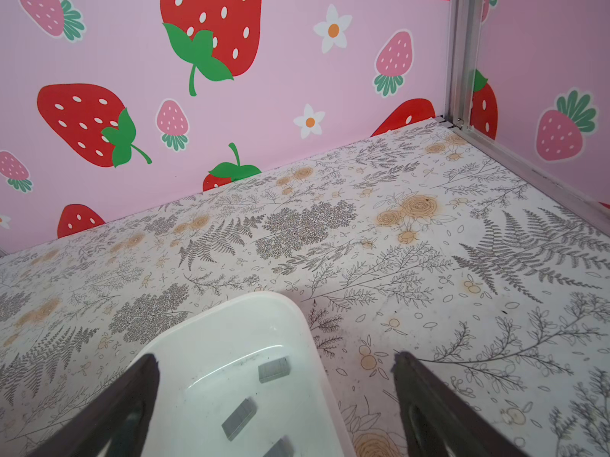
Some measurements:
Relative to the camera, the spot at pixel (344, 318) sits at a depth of 0.264 m.
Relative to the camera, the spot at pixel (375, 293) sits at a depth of 0.276 m.
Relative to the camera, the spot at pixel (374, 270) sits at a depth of 0.296 m.
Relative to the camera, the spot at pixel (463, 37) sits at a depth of 0.456 m.
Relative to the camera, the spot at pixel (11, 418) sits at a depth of 0.266 m.
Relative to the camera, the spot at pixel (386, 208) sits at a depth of 0.365 m.
